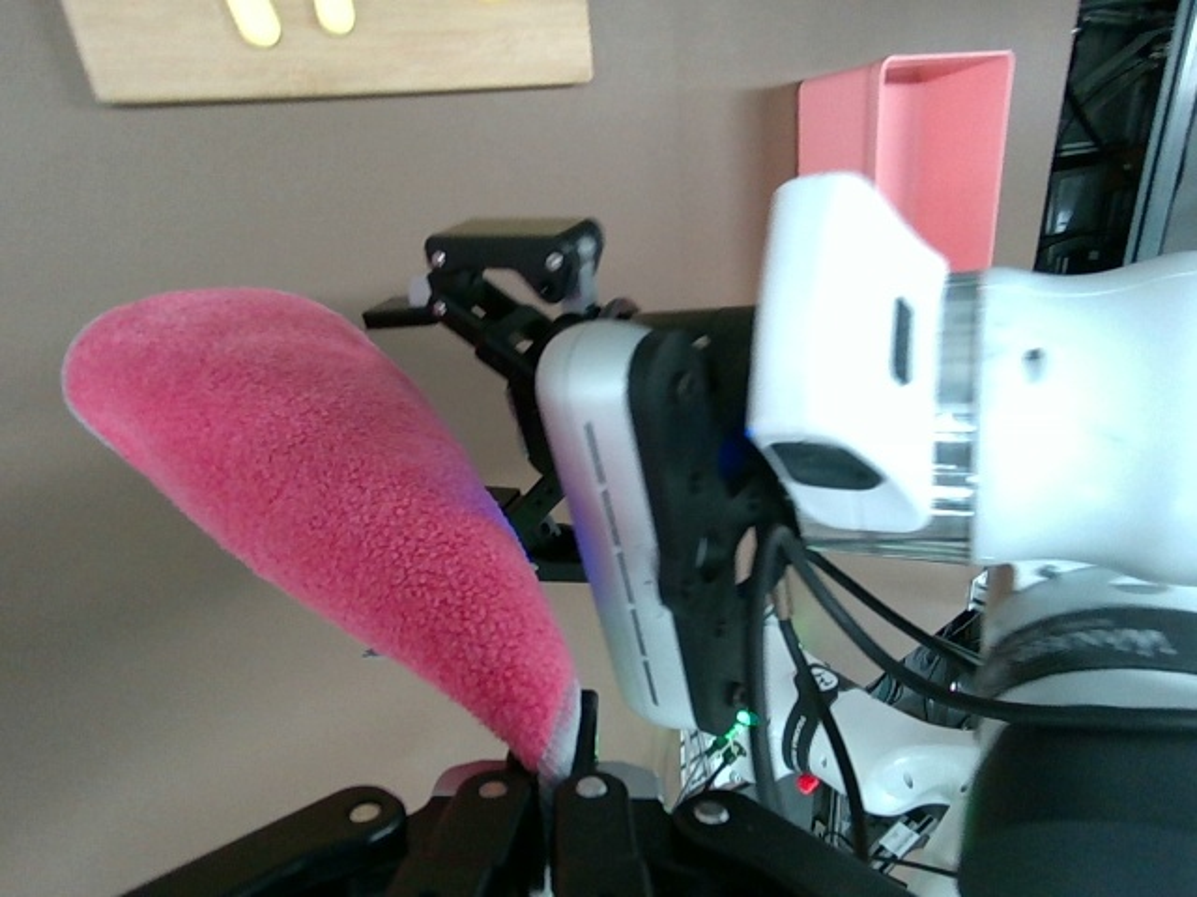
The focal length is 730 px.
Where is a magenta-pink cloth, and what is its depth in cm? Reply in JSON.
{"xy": [255, 406], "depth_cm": 14.9}
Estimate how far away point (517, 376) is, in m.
0.235
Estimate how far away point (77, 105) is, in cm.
39.3
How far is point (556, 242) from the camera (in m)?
0.216
